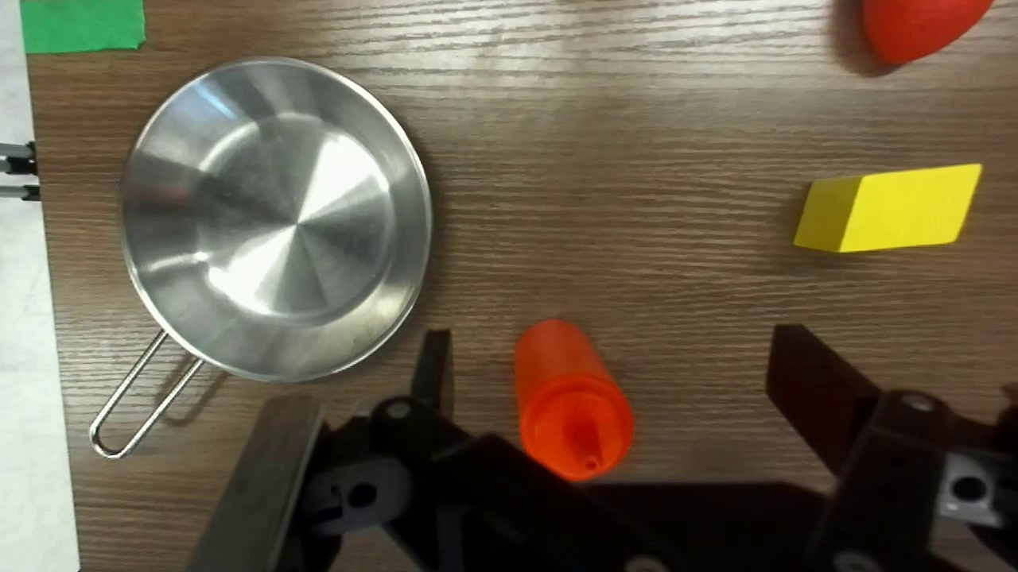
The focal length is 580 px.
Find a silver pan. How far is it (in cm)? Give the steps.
Pixel: (286, 222)
Opposite edges: (122, 249), (421, 285)
Span in the image = sqrt((421 - 122)**2 + (285 - 249)**2) = 301 px
True span ~ 13.3 cm
Depth = focal length * true span / span in the image = 580 * 13.3 / 301 = 25.6 cm
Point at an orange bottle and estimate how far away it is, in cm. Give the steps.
Pixel: (569, 390)
Opposite edges: (519, 430), (610, 373)
Span in the image = sqrt((610 - 519)**2 + (430 - 373)**2) = 107 px
True span ~ 3.7 cm
Depth = focal length * true span / span in the image = 580 * 3.7 / 107 = 20.1 cm
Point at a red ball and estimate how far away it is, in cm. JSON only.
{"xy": [918, 28], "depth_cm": 22.7}
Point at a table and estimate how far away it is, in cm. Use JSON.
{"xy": [620, 174], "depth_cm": 26.5}
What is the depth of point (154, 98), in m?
0.278
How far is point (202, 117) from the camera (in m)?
0.260
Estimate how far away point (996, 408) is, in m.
0.267
